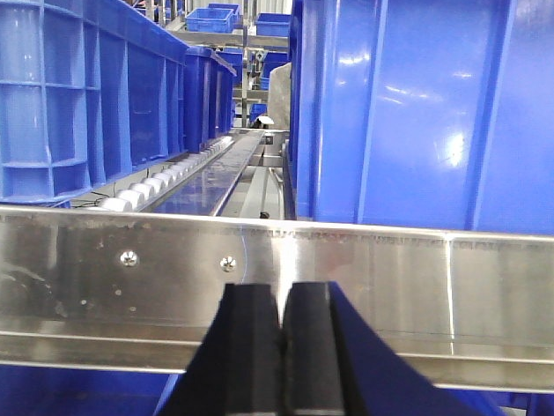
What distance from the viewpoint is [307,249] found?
0.865 ft

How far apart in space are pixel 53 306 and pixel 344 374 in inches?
9.11

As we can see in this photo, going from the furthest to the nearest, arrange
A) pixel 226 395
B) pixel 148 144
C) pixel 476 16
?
pixel 148 144
pixel 476 16
pixel 226 395

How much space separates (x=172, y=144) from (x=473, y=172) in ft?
1.530

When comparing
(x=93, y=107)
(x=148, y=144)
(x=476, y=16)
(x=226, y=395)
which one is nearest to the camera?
(x=226, y=395)

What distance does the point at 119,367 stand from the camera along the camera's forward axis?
0.871ft

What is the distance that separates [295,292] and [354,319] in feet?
0.055

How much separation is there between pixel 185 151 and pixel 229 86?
0.300 meters

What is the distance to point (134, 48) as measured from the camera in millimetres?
425

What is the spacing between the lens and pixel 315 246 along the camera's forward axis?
0.264 m

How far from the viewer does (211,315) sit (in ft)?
0.856

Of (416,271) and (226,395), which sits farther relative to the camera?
(416,271)

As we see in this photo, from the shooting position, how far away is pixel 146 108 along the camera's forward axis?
495 mm

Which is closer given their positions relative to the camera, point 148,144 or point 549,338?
point 549,338

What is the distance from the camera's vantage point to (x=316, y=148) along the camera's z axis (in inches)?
10.67

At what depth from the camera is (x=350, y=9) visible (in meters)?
0.242

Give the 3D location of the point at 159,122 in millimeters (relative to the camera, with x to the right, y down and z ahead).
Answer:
(-152, -110, 562)

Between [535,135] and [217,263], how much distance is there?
0.205m

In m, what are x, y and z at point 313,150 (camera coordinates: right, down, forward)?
(0.024, -0.037, 0.278)

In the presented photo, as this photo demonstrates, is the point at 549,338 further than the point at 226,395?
Yes

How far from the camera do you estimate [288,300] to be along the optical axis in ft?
0.346

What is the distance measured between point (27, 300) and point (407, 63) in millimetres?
262

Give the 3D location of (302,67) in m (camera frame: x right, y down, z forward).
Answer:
(0.016, -0.092, 0.281)
